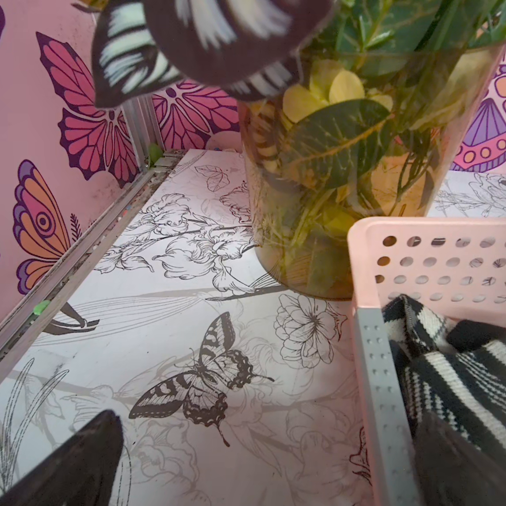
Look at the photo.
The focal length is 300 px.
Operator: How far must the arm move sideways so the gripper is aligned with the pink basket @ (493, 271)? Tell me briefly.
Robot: The side-to-side move that centers the gripper on the pink basket @ (493, 271) is 14.7 cm right.
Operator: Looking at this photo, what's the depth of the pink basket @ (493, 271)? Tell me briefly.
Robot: Relative to the camera, the pink basket @ (493, 271) sits at a depth of 19.4 cm.
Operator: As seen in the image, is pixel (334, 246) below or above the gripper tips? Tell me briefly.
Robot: In the image, pixel (334, 246) is above the gripper tips.
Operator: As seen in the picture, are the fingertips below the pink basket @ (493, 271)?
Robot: Yes.
